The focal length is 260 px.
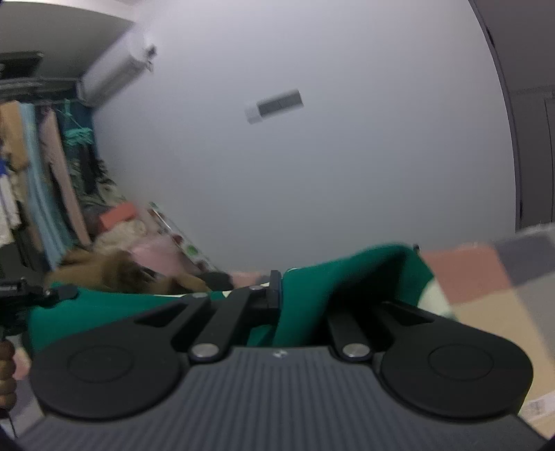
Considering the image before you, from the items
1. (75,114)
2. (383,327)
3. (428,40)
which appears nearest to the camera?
(383,327)

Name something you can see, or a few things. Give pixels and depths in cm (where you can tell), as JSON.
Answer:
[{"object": "air conditioner", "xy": [114, 69], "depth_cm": 139.6}, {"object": "patchwork cloth", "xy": [503, 295]}]

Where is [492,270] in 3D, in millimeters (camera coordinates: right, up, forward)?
(383, -105, 343)

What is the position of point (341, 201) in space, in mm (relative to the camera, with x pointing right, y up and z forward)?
(355, 64, 1492)

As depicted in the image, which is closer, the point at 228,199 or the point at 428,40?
the point at 428,40

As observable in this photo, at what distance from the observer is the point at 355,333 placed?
6.3cm

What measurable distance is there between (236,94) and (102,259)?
1.303 meters

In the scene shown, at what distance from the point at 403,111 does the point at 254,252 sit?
130.3 cm

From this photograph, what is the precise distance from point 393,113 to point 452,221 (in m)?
0.735

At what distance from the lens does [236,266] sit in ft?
6.024

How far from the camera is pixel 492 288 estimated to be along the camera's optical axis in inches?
12.24

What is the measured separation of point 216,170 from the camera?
1.644m

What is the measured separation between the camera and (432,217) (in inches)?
53.46

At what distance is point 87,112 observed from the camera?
170.3cm

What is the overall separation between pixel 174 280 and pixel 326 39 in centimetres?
141.7

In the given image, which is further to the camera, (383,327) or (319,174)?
(319,174)

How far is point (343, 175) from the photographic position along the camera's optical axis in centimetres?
144.5

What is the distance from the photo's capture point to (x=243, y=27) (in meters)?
1.303
